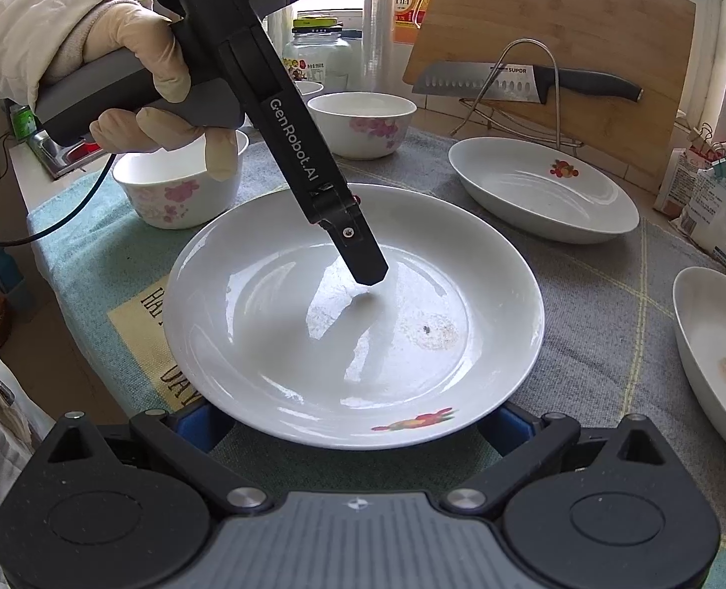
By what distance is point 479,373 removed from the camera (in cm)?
14.3

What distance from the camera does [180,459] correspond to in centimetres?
6.4

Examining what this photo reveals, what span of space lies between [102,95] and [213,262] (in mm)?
112

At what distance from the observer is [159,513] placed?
0.046 m

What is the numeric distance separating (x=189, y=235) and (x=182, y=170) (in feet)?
0.257

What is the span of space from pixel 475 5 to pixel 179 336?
515 millimetres

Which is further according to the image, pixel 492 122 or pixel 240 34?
pixel 492 122

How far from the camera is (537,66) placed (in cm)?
33.3

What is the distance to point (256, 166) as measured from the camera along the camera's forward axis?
0.345 meters

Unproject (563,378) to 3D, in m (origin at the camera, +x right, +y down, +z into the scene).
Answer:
(0.106, 0.044, 0.172)

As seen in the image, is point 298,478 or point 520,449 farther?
point 298,478

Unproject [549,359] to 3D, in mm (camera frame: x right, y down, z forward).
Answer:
(101, 35, 182)

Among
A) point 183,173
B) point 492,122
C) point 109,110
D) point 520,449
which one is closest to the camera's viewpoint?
point 520,449

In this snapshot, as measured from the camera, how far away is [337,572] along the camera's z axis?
0.039 metres

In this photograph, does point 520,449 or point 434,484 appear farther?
point 434,484

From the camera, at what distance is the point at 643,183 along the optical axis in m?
0.393

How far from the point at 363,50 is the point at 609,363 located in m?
0.518

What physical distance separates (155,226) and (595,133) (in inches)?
17.39

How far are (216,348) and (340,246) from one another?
6.8cm

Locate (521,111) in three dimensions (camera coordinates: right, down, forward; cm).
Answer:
(18.8, -21.8, 37.6)

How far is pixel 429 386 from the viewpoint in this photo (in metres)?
0.146

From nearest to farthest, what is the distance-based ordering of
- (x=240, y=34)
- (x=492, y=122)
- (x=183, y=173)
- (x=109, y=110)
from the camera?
(x=240, y=34) < (x=109, y=110) < (x=183, y=173) < (x=492, y=122)

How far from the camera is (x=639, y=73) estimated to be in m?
0.271
